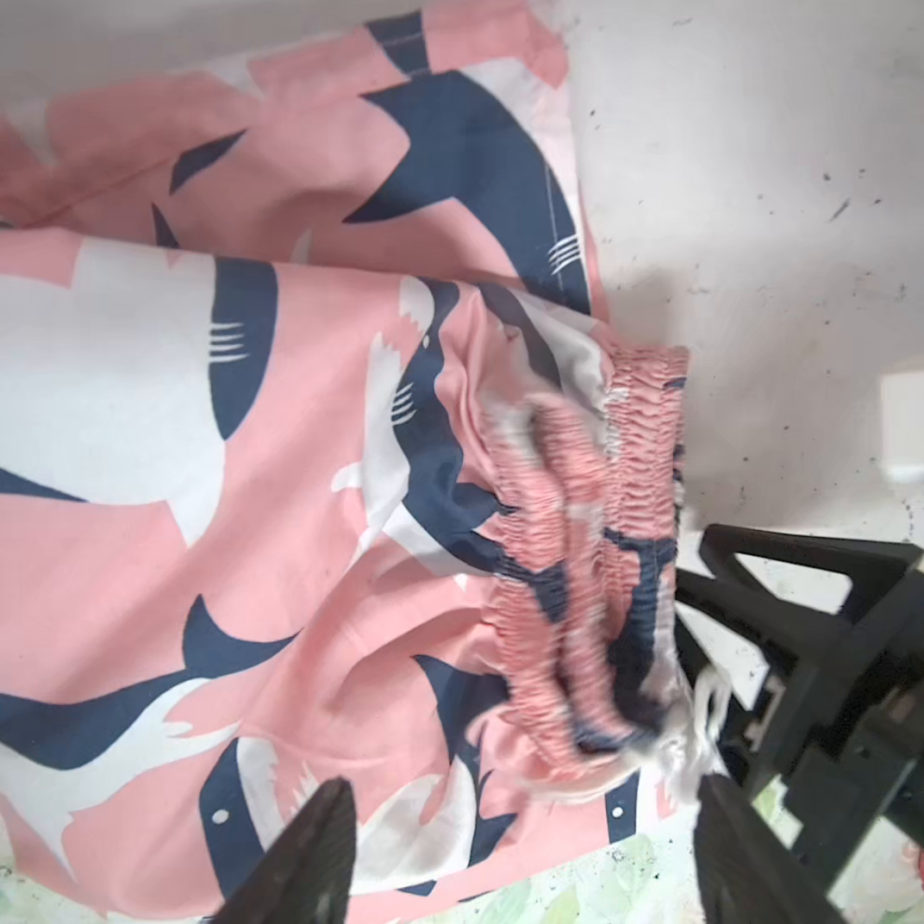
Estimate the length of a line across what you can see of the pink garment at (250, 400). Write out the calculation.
Actual size ≈ 30.1 cm
Edges: (150, 77), (410, 917)
Size in the image = sqrt((410 - 150)^2 + (917 - 77)^2) = 879 px
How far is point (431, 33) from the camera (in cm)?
15.9
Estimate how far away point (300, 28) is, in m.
0.176
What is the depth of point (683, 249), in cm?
22.7
